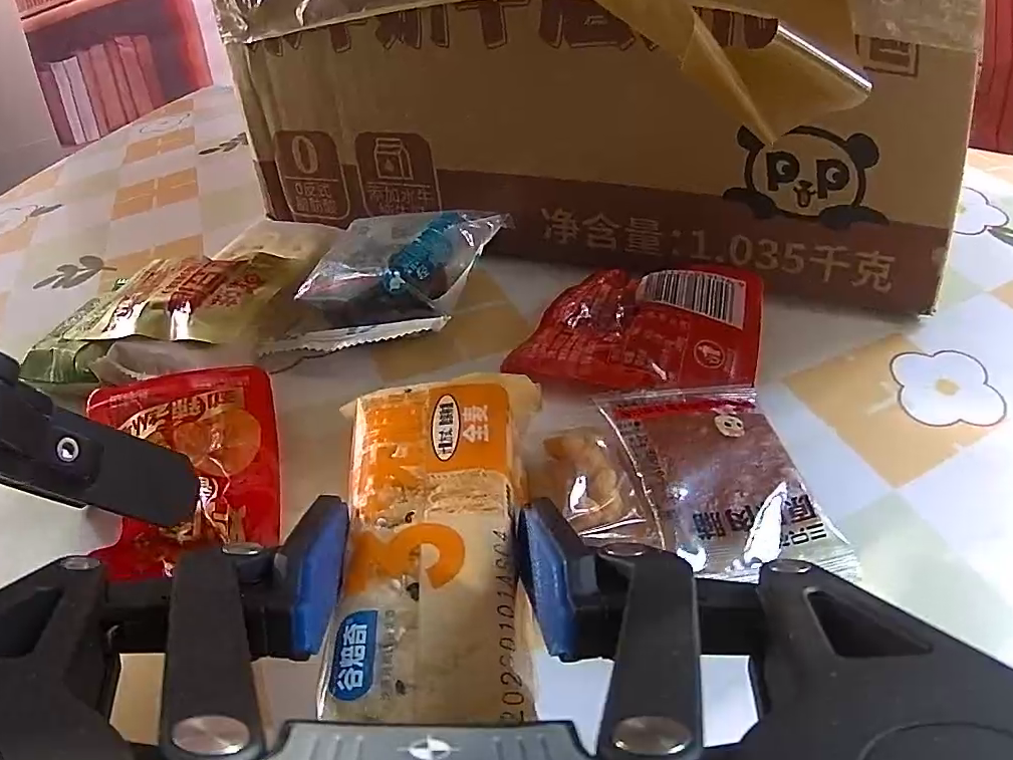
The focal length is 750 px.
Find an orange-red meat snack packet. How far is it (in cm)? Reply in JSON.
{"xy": [678, 324], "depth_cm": 22.4}
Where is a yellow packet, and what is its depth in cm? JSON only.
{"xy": [427, 638], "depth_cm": 11.5}
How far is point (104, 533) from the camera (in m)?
0.20
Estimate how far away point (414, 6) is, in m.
0.24
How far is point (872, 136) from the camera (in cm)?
19.6
